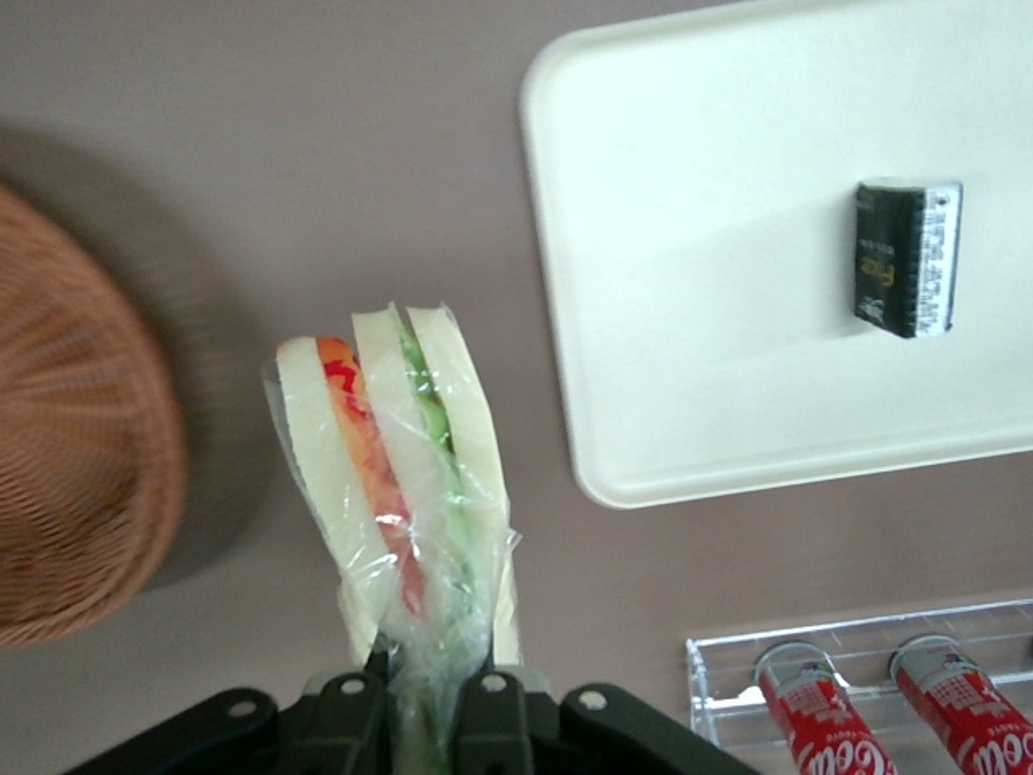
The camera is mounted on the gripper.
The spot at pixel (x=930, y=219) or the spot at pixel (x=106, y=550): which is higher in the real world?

spot at pixel (x=930, y=219)

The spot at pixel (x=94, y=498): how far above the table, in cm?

1.8

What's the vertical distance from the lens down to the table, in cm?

35.4

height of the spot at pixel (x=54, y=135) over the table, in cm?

0.0

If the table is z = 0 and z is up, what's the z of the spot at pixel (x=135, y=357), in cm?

5.6

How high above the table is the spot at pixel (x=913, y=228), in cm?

5.3

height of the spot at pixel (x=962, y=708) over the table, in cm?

6.0

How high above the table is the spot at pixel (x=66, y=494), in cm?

1.7

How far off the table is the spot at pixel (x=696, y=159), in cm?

0.0

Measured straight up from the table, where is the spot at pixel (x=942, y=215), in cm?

5.4

